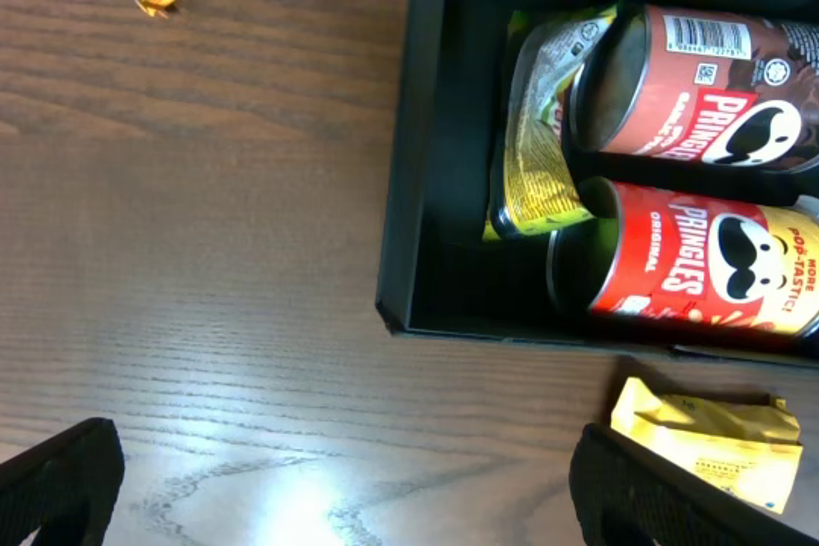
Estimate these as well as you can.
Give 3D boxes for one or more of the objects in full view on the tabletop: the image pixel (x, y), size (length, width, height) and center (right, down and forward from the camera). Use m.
- yellow snack packet: [537, 193]; [0.106, 0.041, 0.049]; [0.065, -0.073, 0.261] m

